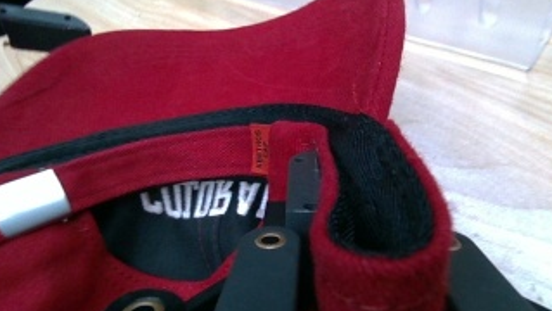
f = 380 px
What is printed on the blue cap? The cap is red, not blue.
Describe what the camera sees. A red baseball cap with black trim inside fills most of the view, resting on a light wood-look surface. Dark gripper parts reach in from the bottom and hold part of the cap's fabric. A clear plastic object sits at the top right.
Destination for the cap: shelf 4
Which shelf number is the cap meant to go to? The cap is meant to go to shelf 4.
Estimate depth: point [78, 69]. No need to be exact. roughly 21 cm
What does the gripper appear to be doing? It seems to be gripping a cap, perhaps to move or adjust it.
